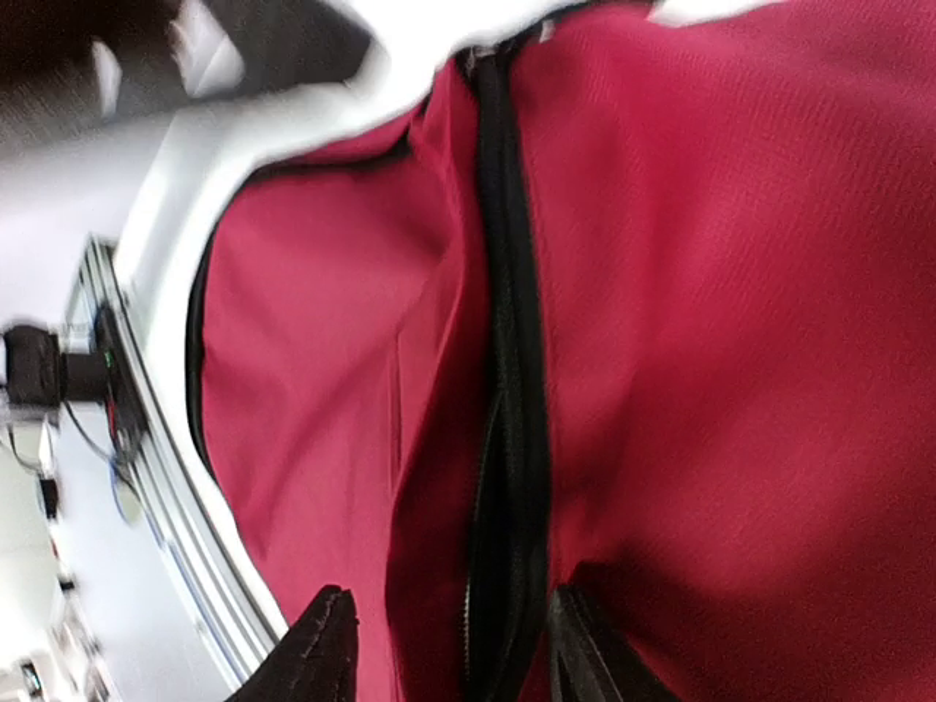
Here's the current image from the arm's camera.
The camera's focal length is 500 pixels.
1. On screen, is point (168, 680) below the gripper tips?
Yes
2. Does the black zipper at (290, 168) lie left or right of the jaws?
Left
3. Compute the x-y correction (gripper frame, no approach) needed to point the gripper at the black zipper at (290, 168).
Left by 0.080 m, then up by 0.068 m
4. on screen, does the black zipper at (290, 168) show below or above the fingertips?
Above
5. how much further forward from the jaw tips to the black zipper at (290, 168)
0.171 m
